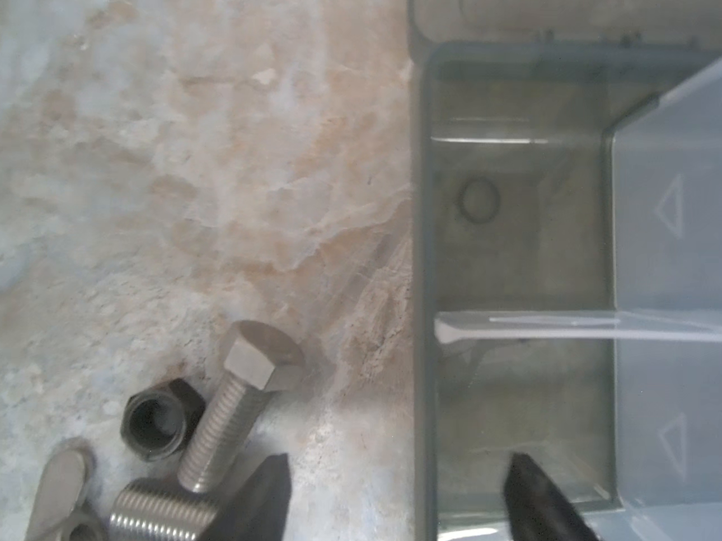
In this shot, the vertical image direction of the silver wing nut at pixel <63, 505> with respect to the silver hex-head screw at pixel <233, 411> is down.
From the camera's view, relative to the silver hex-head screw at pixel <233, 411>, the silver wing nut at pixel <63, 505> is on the left.
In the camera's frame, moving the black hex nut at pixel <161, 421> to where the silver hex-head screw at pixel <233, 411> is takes 2.5 centimeters right, 0.5 centimeters up and 0.4 centimeters back.
